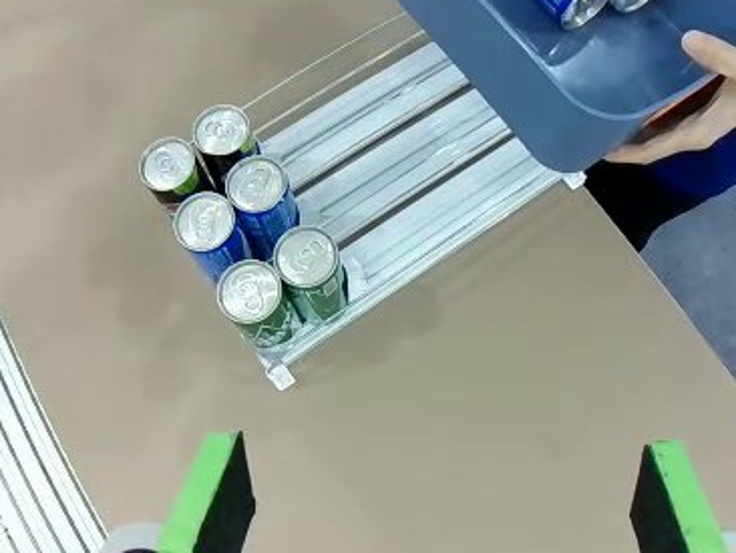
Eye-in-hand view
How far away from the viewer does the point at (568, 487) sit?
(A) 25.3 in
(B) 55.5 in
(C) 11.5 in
(A) 25.3 in
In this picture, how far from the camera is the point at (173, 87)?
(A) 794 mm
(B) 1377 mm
(A) 794 mm
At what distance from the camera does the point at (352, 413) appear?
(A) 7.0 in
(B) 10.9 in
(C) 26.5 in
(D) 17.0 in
(C) 26.5 in
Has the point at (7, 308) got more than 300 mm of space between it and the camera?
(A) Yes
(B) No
(A) Yes
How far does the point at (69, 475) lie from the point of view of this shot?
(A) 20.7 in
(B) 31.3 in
(B) 31.3 in
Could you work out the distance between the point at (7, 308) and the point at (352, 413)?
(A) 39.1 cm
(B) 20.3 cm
(A) 39.1 cm
